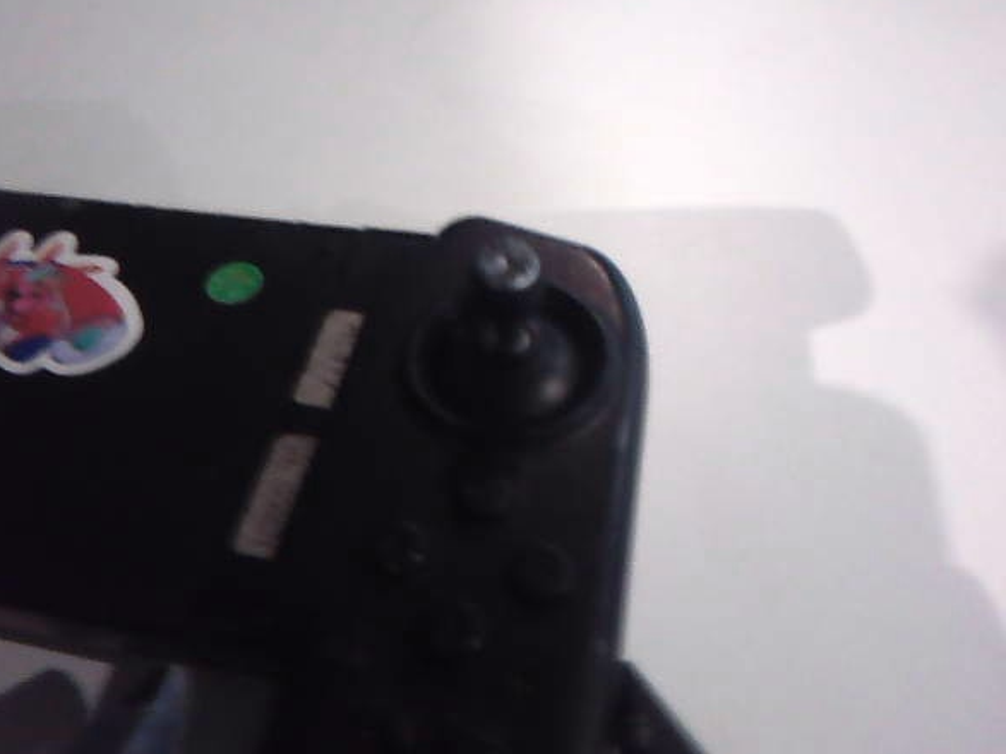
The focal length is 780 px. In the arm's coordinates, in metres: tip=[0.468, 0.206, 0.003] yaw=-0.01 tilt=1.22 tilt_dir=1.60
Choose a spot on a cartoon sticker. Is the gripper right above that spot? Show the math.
Cartoon sticker: at (24, 309)
Going straight down, the gripper lands at: (394, 671)
Offset right in the image ≈ -0.071 m
Offset up in the image ≈ 0.061 m
Image right, in the arm's axes = (cos(yaw), sin(yaw)) = (cos(-0.01), sin(-0.01)) = (1.000, -0.010)
Image up, in the arm's axes = (-sin(yaw), cos(yaw)) = (0.010, 1.000)
Move = offset right · image right + offset up · image up = -0.071 · (1.000, -0.010) + 0.061 · (0.010, 1.000) = (-0.070, 0.062) m
Goal = tip + move = (0.468, 0.206) + (-0.070, 0.062) = (0.398, 0.268) m
Length of the move = √((-0.070)² + 0.062²) = 0.094 m
Lined up (within 0.02 m)? 0.094 ≥ 0.02, so no
